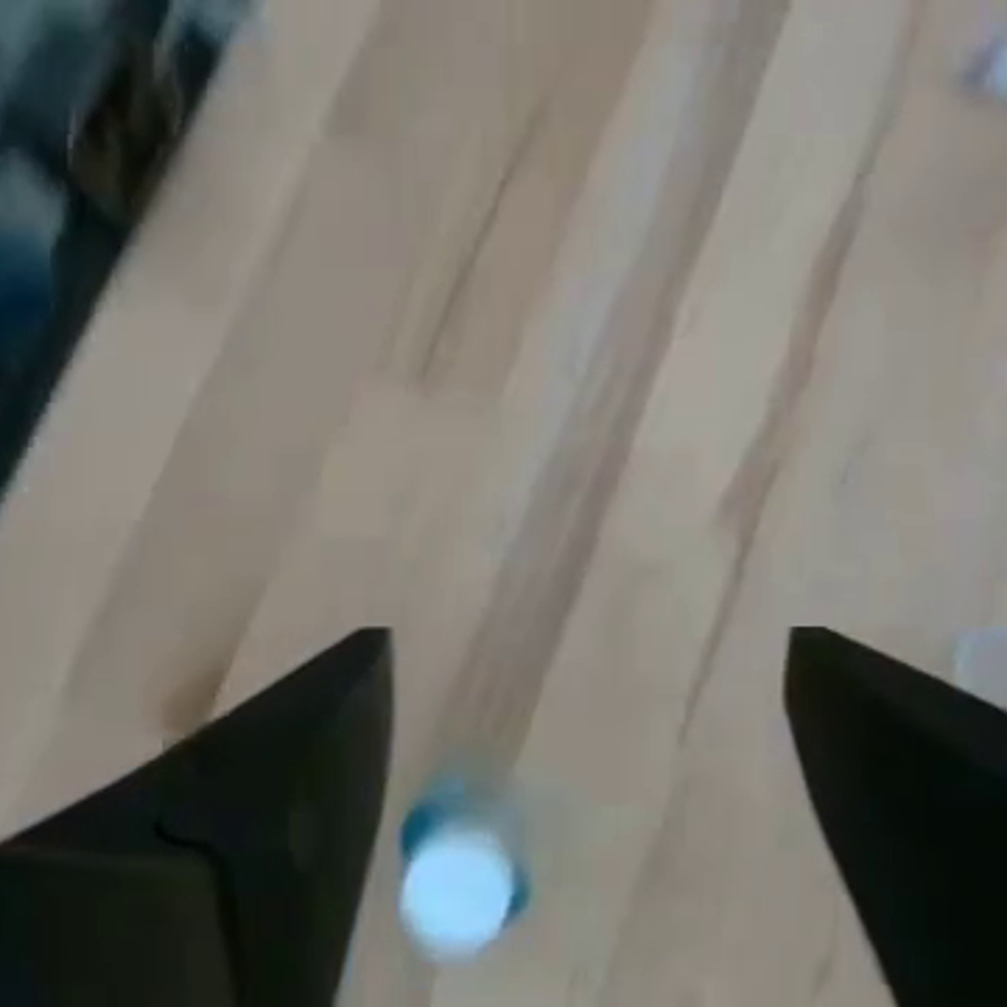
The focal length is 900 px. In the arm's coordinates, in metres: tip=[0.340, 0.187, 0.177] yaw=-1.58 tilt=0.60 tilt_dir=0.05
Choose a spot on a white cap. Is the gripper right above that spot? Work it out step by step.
White cap: pixel (457, 893)
Spot straight below the gripper: (558, 699)
Gap right in the image ~ -0.023 m
Gap up in the image ~ -0.042 m
Image right, in the arm's axes = (cos(yaw), sin(yaw)) = (cos(-1.58), sin(-1.58)) = (-0.009, -1.000)
Image up, in the arm's axes = (-sin(yaw), cos(yaw)) = (1.000, -0.009)
Move = gap right * image right + gap up * image up = -0.023 * (-0.009, -1.000) + (-0.042) * (1.000, -0.009) = (-0.042, 0.023) m
Target = tip + move = (0.340, 0.187) + (-0.042, 0.023) = (0.298, 0.210) m
Length of the move = sqrt((-0.042)**2 + 0.023**2) = 0.048 m
Lined up (within 0.02 m)? 0.048 >= 0.02, so no
